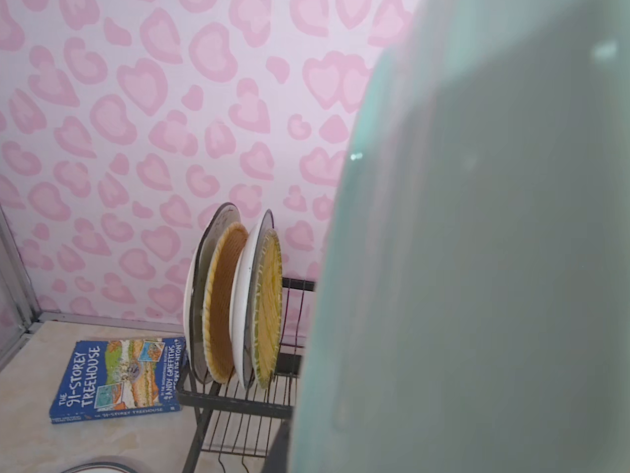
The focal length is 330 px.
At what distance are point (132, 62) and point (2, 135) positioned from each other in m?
0.261

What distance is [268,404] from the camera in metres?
0.338

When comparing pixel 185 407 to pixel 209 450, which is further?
pixel 185 407

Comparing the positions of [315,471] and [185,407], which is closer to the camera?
[315,471]

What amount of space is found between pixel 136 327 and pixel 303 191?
0.472 meters

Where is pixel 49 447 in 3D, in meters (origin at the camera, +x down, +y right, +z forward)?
(0.306, -0.410, 0.508)

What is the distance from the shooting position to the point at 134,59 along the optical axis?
1.684ft

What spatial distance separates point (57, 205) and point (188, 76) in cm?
34.4

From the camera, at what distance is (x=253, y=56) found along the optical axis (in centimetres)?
51.2

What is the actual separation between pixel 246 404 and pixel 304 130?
15.68 inches

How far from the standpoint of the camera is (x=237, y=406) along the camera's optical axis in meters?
0.337

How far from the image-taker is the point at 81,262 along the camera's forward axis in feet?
2.228

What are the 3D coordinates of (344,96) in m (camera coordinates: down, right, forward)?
(-0.206, 0.047, 0.536)

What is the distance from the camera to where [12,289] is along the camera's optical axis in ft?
2.222

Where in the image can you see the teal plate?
[500,288]

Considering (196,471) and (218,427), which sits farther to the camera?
(218,427)

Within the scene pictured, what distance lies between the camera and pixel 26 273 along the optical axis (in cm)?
69.2

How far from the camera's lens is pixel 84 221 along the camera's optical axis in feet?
2.088
